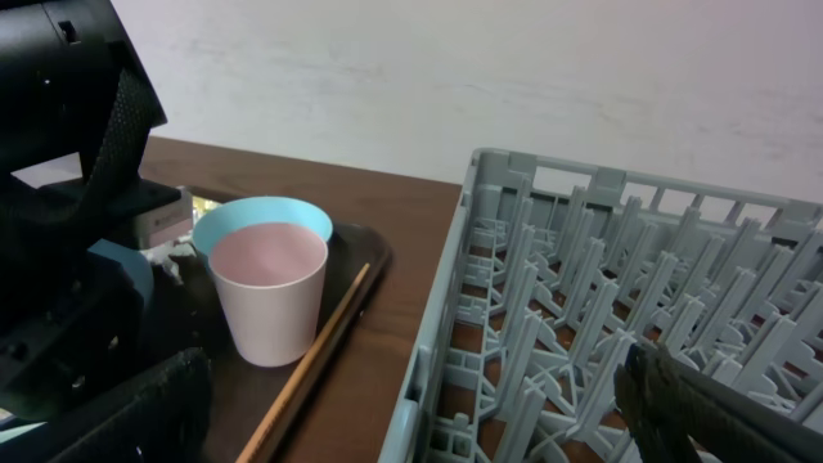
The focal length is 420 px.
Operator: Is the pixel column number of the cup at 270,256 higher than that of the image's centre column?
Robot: No.
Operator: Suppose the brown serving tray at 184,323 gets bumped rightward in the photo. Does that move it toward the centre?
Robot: Yes.
